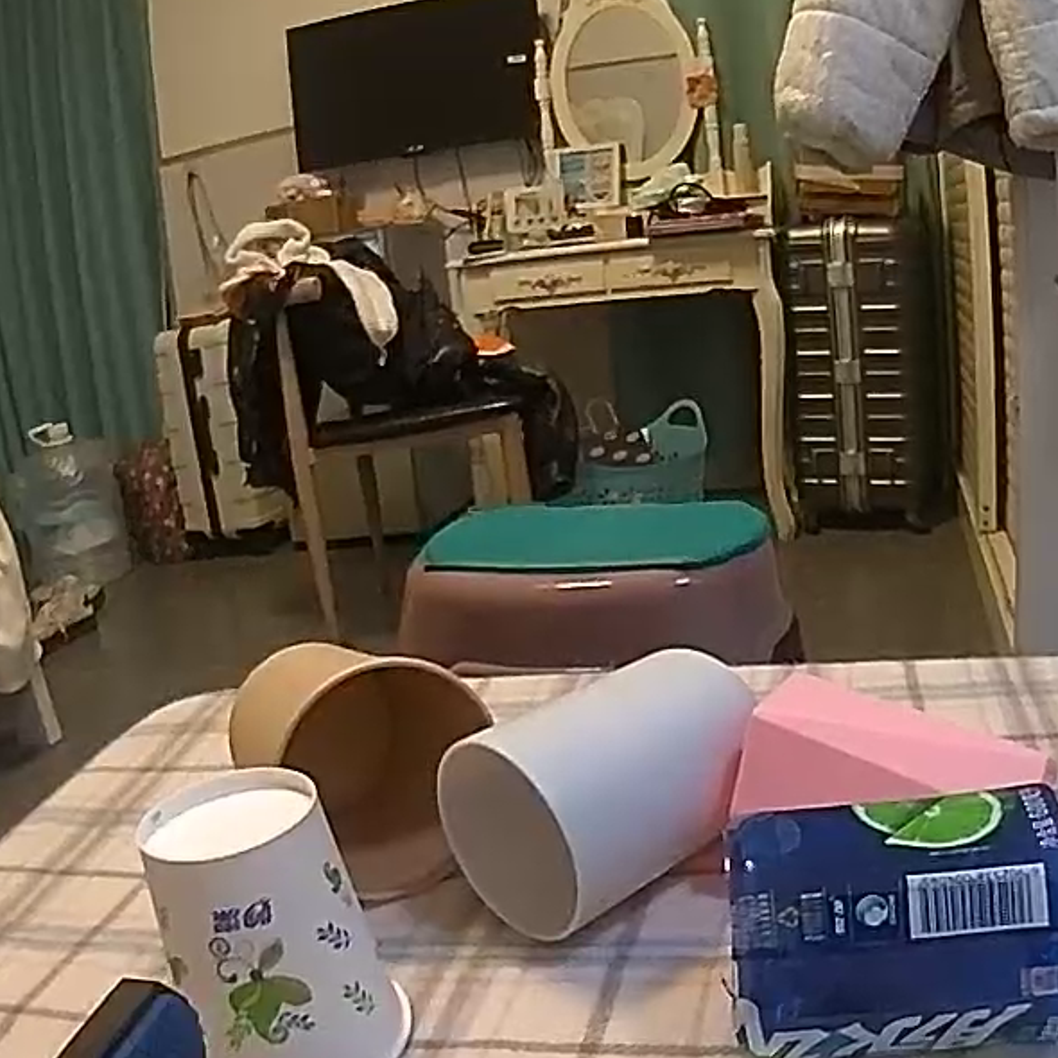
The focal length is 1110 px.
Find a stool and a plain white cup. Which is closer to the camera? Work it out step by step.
Stool: at (504, 583), depth ≈ 88.6 cm
Plain white cup: at (594, 795), depth ≈ 33.3 cm
Compare the depths: 33.3 < 88.6
Closer: plain white cup
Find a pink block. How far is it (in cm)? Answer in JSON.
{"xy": [823, 745], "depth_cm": 34.6}
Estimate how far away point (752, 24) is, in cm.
240.4
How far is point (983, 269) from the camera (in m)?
1.925
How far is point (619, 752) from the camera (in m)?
0.345
